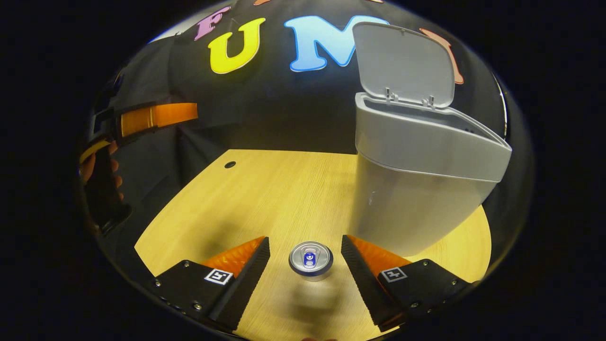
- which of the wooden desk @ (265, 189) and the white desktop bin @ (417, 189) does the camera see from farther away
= wooden desk
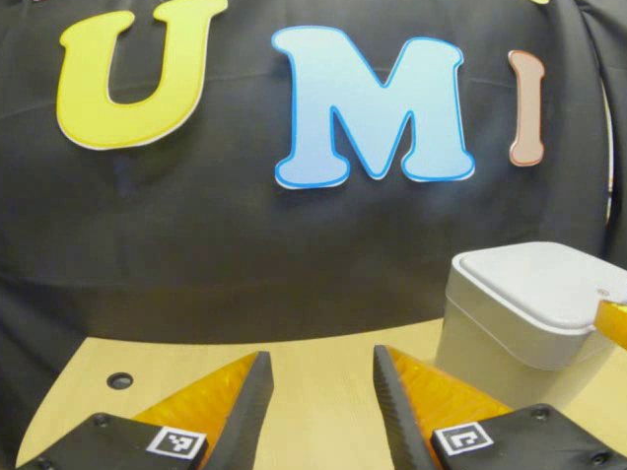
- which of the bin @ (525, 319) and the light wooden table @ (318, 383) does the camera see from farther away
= light wooden table
